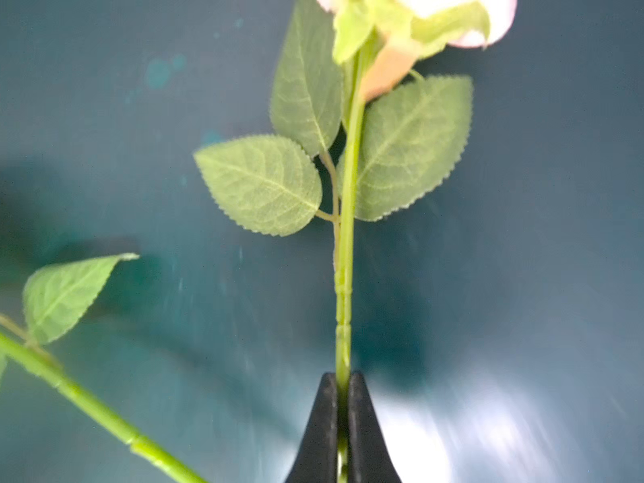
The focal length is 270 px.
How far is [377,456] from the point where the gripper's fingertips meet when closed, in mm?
36

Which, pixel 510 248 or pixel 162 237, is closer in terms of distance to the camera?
pixel 510 248

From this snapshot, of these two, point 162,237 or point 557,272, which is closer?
point 557,272

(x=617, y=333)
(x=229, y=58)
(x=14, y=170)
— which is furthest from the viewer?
(x=14, y=170)

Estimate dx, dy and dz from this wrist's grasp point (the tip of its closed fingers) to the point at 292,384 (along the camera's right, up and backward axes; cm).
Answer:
(-1.7, -0.7, -2.1)

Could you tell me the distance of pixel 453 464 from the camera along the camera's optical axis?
0.338 feet

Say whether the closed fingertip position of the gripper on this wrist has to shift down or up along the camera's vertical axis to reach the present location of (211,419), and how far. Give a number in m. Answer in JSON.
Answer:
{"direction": "down", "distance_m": 0.025}

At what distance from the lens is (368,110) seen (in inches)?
3.72

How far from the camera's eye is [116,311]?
0.135m

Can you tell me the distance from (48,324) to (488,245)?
0.583ft

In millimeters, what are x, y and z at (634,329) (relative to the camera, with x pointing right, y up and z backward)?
(111, -29, -91)

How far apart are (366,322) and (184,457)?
10.3cm

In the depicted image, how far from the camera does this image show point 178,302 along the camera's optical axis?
12.9cm

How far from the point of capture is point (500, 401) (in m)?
0.100

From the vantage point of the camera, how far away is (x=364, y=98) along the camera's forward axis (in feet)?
0.305

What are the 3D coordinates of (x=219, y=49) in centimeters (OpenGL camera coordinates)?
(-4.6, 8.1, -12.4)

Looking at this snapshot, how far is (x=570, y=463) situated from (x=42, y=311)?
21.1 cm

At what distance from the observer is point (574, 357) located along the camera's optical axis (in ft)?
0.312

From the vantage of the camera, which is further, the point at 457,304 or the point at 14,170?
the point at 14,170

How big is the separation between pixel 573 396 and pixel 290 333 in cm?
10.8

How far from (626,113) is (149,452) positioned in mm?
221

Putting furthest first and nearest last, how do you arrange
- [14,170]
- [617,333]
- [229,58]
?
[14,170] → [229,58] → [617,333]

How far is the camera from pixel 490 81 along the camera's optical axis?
9.9cm

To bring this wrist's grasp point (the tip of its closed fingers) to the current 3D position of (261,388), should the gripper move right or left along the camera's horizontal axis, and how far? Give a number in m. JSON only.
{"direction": "left", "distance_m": 0.032}

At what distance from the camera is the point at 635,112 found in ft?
0.293

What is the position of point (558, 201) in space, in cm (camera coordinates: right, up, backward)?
(8.7, 1.4, -9.5)

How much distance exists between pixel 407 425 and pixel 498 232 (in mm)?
79
